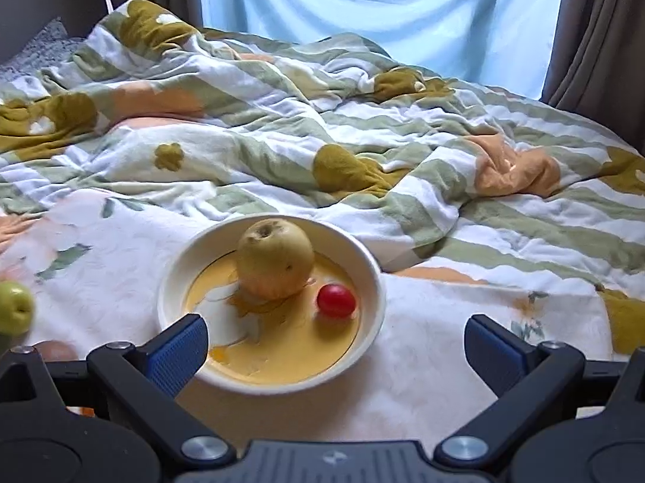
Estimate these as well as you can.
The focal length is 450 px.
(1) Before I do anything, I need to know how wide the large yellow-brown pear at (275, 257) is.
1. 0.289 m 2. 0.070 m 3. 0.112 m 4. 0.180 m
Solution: 2.
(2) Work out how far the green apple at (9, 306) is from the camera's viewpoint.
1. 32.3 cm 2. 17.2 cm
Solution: 1.
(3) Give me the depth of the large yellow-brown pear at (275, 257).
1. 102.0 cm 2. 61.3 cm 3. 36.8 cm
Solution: 3.
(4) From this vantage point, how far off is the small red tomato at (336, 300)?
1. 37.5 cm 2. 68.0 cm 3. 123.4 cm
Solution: 1.
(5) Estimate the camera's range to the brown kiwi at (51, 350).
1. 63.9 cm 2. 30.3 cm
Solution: 2.
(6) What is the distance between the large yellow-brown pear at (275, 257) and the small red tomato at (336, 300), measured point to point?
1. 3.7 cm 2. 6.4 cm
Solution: 2.
